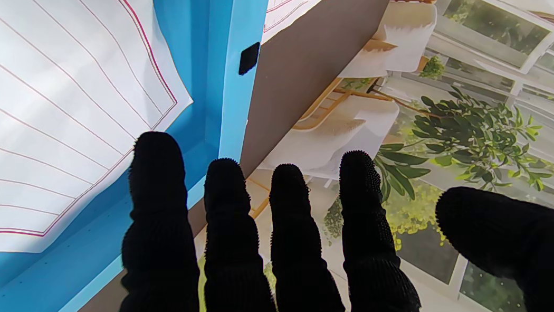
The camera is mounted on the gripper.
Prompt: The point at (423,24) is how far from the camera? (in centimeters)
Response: 83.6

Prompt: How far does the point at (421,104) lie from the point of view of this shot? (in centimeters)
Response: 71.0

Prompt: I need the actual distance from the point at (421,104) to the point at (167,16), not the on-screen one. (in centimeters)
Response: 66.9

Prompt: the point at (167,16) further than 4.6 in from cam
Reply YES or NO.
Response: YES

